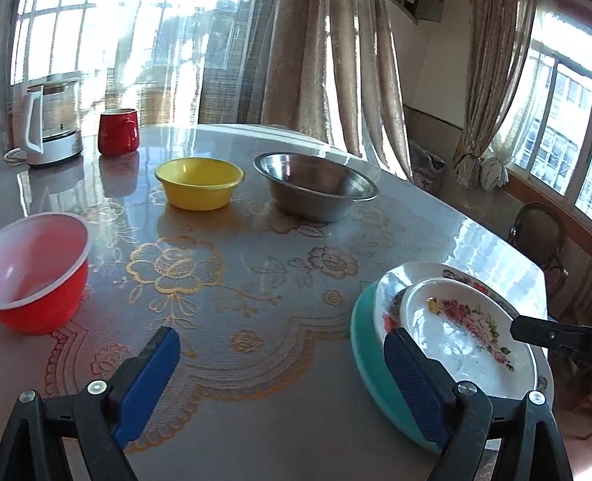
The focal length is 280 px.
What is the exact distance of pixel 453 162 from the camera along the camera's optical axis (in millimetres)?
2002

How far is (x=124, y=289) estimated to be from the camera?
19.7 centimetres

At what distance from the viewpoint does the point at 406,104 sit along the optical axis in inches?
85.26

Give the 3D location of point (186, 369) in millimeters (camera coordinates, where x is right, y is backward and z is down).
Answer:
(-70, -156, 84)

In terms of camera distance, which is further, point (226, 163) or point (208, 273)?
point (226, 163)

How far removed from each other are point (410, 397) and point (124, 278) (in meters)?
0.229

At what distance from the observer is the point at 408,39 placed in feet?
5.585

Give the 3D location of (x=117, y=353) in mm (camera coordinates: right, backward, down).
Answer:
(-120, -148, 76)

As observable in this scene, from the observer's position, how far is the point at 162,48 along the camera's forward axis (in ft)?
2.479

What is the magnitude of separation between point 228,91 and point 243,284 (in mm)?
1056

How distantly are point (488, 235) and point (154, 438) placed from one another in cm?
69.1

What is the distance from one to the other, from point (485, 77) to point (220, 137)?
2.109 metres

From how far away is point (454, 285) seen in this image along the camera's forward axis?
9.55 inches

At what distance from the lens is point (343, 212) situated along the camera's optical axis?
362 millimetres

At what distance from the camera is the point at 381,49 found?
1.125 metres

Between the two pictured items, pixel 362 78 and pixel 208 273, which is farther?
pixel 362 78

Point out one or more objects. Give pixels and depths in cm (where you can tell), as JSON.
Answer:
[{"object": "white kettle", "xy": [48, 125]}, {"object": "steel bowl", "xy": [314, 184]}, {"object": "red bowl", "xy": [30, 270]}, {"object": "teal plate", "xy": [367, 342], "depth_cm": 17.9}, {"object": "red mug", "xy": [117, 132], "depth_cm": 41.1}, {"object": "rose plate", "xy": [459, 333], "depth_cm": 21.3}]
